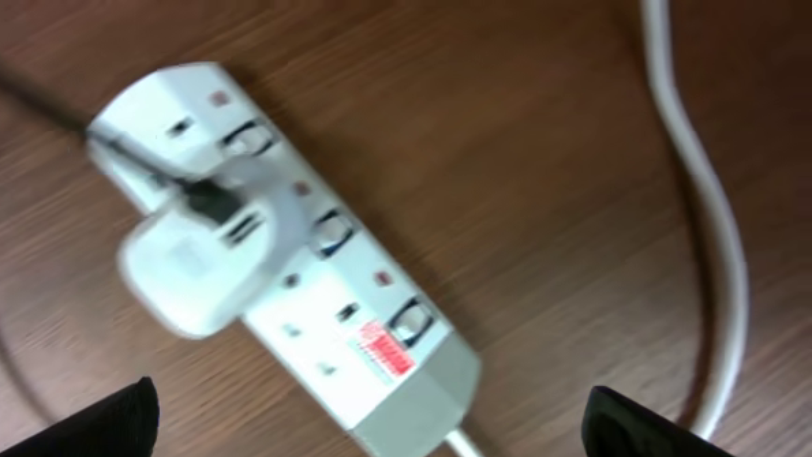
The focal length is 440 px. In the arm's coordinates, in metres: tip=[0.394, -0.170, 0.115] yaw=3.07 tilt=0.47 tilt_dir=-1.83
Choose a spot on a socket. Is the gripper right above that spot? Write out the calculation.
Socket: pixel (347, 300)
Going straight down, the gripper lands at: (351, 331)
Gap right in the image ≈ -0.002 m
Gap up in the image ≈ 0.013 m
Image right, in the arm's axes = (cos(yaw), sin(yaw)) = (cos(3.07), sin(3.07)) = (-0.997, 0.072)
Image up, in the arm's axes = (-sin(yaw), cos(yaw)) = (-0.072, -0.997)
Move = gap right × image right + gap up × image up = -0.002 × (-0.997, 0.072) + 0.013 × (-0.072, -0.997) = (0.001, -0.013) m
Target = tip + move = (0.394, -0.170) + (0.001, -0.013) = (0.395, -0.183) m
Length of the move = √(0.001² + (-0.013)²) = 0.013 m
Lined up (within 0.02 m)? 0.013 < 0.02, so yes
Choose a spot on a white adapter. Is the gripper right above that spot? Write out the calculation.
White adapter: pixel (195, 268)
Going straight down, the gripper lands at: (351, 331)
Gap right in the image ≈ -0.056 m
Gap up in the image ≈ 0.028 m
Image right, in the arm's axes = (cos(yaw), sin(yaw)) = (cos(3.07), sin(3.07)) = (-0.997, 0.072)
Image up, in the arm's axes = (-sin(yaw), cos(yaw)) = (-0.072, -0.997)
Move = gap right × image right + gap up × image up = -0.056 × (-0.997, 0.072) + 0.028 × (-0.072, -0.997) = (0.054, -0.032) m
Target = tip + move = (0.394, -0.170) + (0.054, -0.032) = (0.448, -0.202) m
Length of the move = √(0.054² + (-0.032)²) = 0.063 m
Lined up (within 0.02 m)? 0.063 ≥ 0.02, so no
